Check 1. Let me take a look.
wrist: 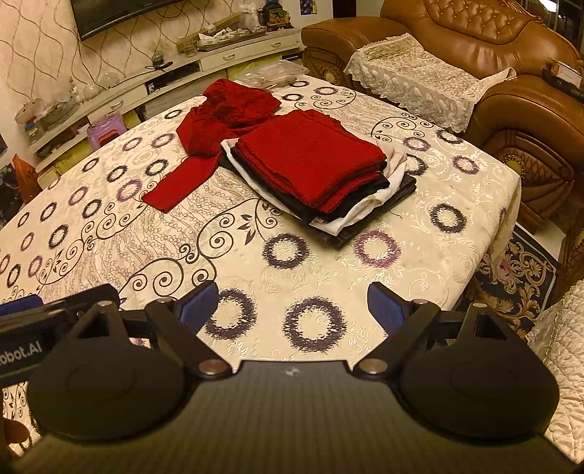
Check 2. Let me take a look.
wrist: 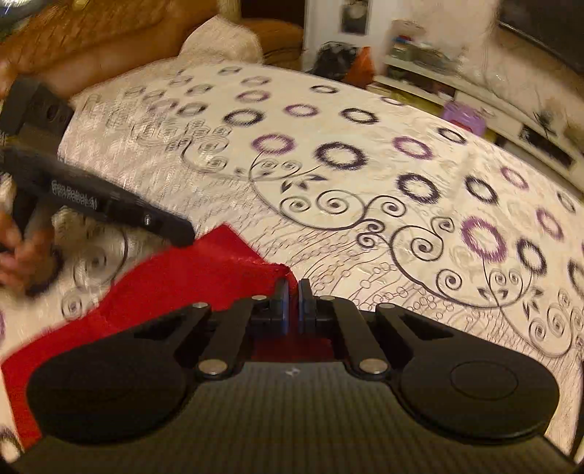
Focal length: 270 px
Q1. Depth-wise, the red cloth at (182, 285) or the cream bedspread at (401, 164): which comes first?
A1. red cloth

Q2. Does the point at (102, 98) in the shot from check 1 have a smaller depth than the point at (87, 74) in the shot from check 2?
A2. no

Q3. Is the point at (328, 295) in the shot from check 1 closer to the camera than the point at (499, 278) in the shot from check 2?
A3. no

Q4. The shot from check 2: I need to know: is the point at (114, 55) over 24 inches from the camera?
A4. yes

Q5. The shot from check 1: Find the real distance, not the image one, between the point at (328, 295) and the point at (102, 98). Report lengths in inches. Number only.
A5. 79.8

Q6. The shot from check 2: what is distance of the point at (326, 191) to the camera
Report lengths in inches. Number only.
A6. 11.3

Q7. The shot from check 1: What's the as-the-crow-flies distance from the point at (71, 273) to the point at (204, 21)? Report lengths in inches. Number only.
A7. 91.1

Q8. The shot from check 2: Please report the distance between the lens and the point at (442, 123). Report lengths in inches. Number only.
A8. 18.6

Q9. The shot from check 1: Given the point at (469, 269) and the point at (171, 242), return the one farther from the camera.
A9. point at (171, 242)

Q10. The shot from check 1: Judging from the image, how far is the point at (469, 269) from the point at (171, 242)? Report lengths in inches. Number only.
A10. 17.3

